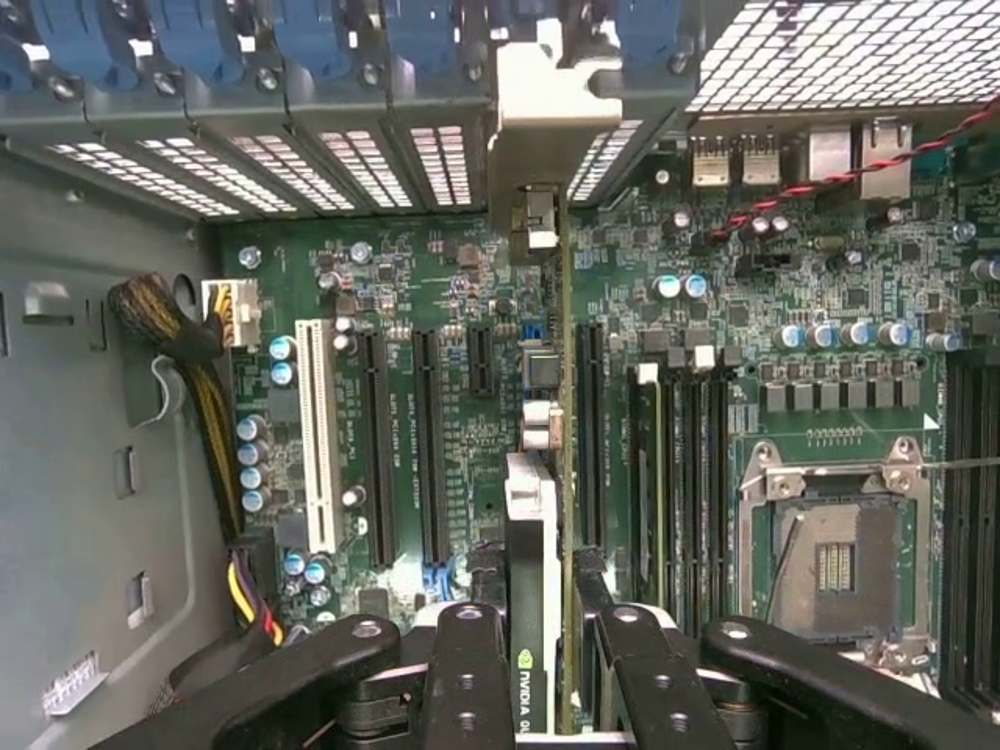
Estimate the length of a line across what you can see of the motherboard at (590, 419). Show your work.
Actual size ≈ 27.2 cm
Edges: (238, 419), (944, 419)
Size in pixels = 944 − 238 = 706 px
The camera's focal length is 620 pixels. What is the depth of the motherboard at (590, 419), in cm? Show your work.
Distance = focal length × actual size / size in pixels = 620 × 27.2 / 706 = 23.9 cm
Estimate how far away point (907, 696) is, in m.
0.082
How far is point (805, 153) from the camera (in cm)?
20.7
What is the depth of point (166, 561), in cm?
19.8
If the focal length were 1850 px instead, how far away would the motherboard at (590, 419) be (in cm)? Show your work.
Distance = focal length × actual size / size in pixels = 1850 × 27.2 / 706 = 71.3 cm
